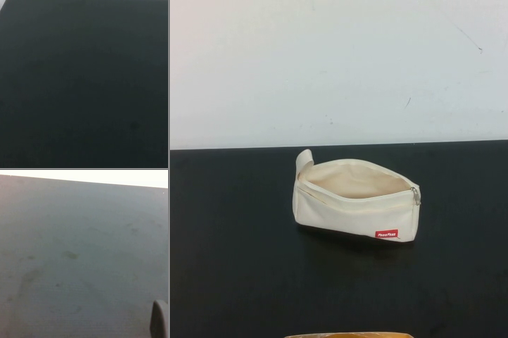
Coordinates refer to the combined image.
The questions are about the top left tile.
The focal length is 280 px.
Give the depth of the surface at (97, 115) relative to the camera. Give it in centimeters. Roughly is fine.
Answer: Approximately 31 cm
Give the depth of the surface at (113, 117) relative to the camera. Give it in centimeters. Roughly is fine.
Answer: Approximately 31 cm
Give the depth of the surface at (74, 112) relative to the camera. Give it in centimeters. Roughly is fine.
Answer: Approximately 32 cm
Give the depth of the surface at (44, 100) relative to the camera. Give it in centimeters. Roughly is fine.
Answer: Approximately 33 cm
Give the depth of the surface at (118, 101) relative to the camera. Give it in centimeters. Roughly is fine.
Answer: Approximately 33 cm
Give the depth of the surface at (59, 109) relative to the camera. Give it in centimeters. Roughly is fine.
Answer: Approximately 32 cm
